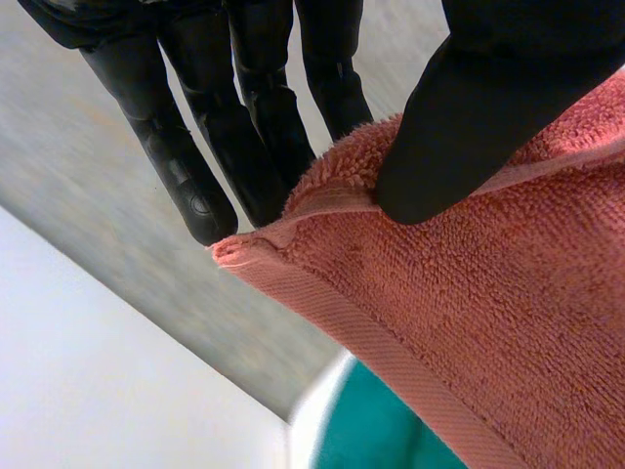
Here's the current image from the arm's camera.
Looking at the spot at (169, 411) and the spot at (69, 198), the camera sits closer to the spot at (169, 411).
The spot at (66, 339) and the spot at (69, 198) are 240 mm apart.
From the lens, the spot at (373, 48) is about 660 mm away.
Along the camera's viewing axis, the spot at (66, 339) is 550 mm out.
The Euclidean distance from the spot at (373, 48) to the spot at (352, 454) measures 615 mm.
